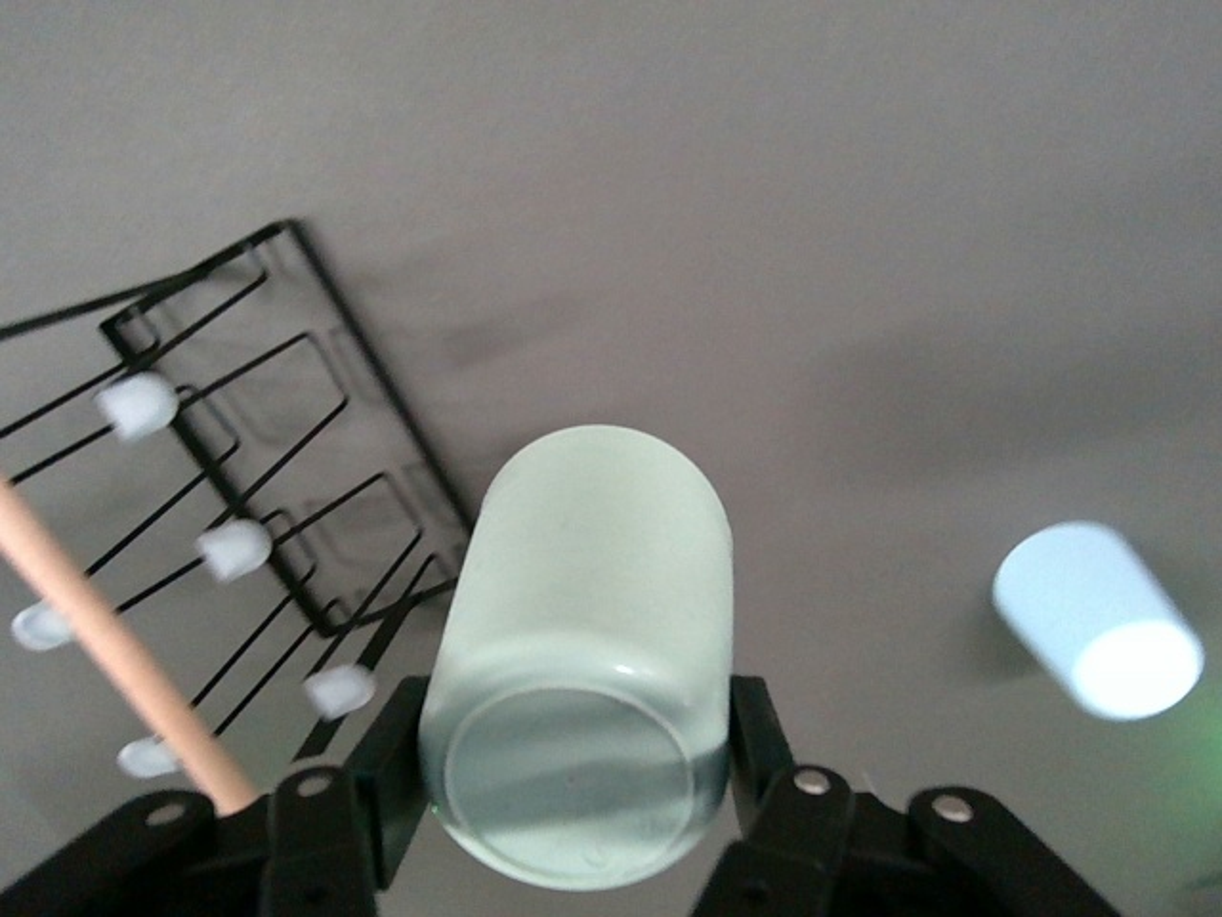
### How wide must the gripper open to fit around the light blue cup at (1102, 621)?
About 73 millimeters

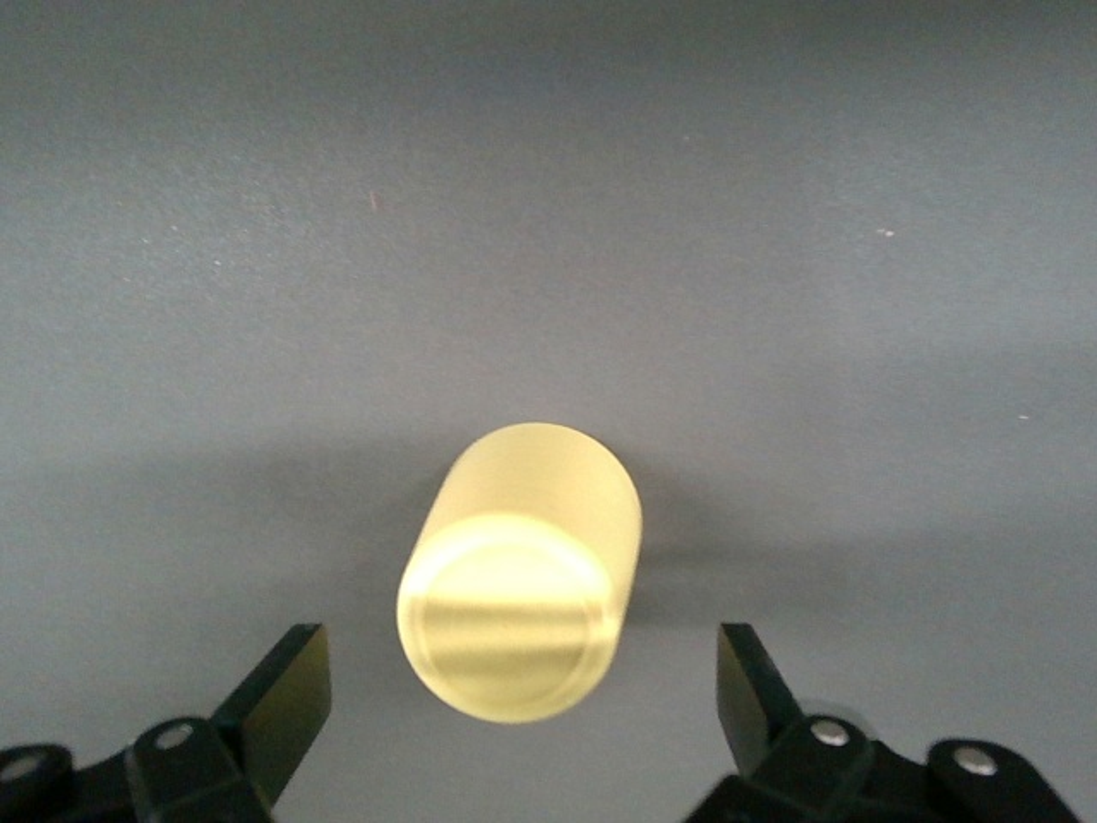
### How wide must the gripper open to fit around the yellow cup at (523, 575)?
About 58 millimeters

